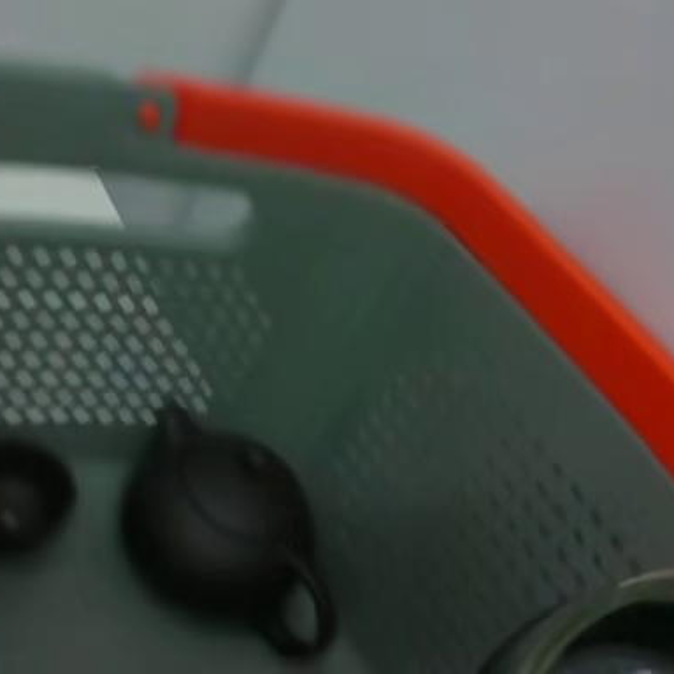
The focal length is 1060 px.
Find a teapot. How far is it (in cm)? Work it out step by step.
Position in the image: (220, 532)
Edges: (133, 479), (319, 573)
Size in the image = sqrt((319 - 133)^2 + (573 - 479)^2) = 208 px
Actual size: about 8.3 cm
Distance from the camera = focal length * actual size / size in the image = 1060 * 8.3 / 208 = 42.3 cm
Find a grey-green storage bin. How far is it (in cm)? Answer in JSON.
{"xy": [313, 278], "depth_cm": 42.5}
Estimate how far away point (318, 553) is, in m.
0.456
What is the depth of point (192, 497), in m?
0.411
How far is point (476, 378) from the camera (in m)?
0.384
